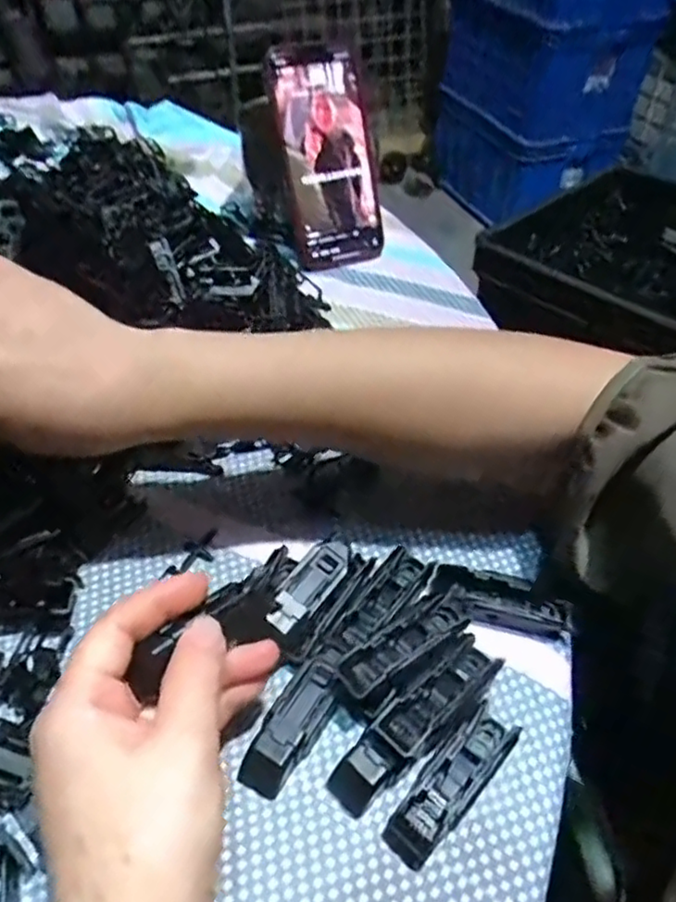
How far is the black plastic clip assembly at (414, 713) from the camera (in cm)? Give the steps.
Edges: (483, 653), (337, 800)
True size across the view ≈ 8.7 cm
Size in the image = √((483 - 337)² + (800 - 653)²) = 207 px
Focal length ≈ 650 px
Distance = focal length × true size / size in the image = 650 × 8.7 / 207 = 27.3 cm
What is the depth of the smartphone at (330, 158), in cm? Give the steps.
Edges: (306, 45), (348, 265)
True size across the view ≈ 17.7 cm
Size in the image = √((348 - 306)² + (265 - 45)²) = 224 px
Distance = focal length × true size / size in the image = 650 × 17.7 / 224 = 51.4 cm
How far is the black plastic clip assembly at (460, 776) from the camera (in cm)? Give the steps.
Edges: (495, 720), (398, 855)
True size across the view ≈ 6.7 cm
Size in the image = √((495 - 398)² + (855 - 720)²) = 166 px
Distance = focal length × true size / size in the image = 650 × 6.7 / 166 = 26.2 cm
